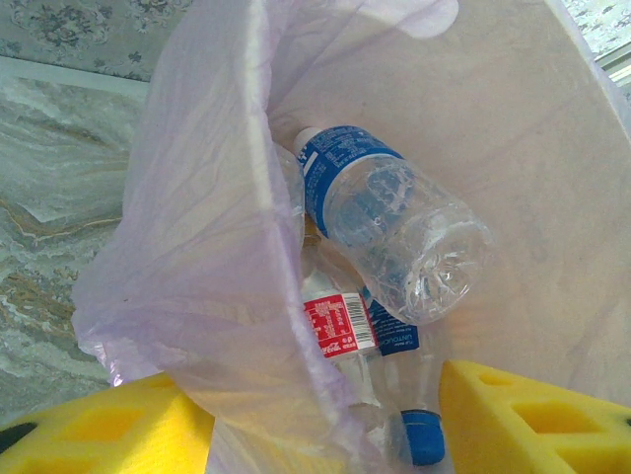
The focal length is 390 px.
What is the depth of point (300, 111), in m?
0.264
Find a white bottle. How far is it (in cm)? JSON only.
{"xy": [417, 246], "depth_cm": 16.4}
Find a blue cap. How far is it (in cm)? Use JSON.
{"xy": [426, 438], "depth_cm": 22.7}
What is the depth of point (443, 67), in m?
0.239
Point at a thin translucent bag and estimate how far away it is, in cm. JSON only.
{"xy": [494, 104], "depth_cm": 24.7}
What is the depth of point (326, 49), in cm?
22.5
